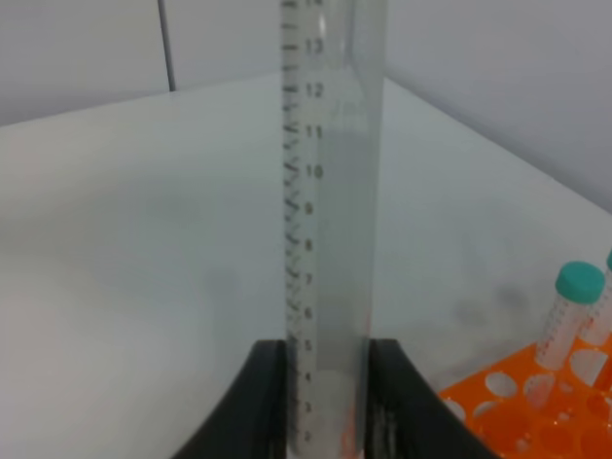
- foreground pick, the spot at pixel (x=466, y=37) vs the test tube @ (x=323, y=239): the test tube @ (x=323, y=239)
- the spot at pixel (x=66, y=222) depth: 48.7 cm
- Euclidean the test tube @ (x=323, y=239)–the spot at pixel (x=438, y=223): 43.4 cm
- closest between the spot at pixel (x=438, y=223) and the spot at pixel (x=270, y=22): the spot at pixel (x=438, y=223)
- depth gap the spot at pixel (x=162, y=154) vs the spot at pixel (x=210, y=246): 10.8 cm
